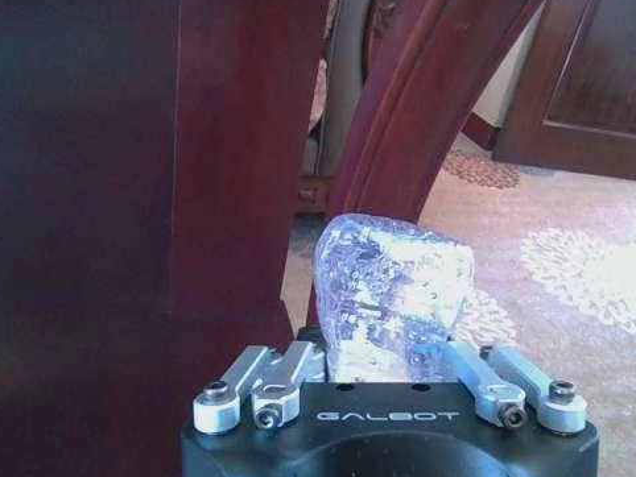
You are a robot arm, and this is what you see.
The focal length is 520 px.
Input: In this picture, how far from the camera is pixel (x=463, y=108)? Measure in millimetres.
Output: The camera is 342 millimetres from pixel (x=463, y=108).
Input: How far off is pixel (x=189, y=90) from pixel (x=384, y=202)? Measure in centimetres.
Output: Approximately 38.1 centimetres.
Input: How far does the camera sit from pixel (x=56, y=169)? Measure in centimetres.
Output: The depth is 67.1 centimetres.
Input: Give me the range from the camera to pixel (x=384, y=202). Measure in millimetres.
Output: The depth is 390 millimetres.
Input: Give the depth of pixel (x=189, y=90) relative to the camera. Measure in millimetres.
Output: Around 660 millimetres.
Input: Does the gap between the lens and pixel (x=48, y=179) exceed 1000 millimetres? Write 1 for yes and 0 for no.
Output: 0
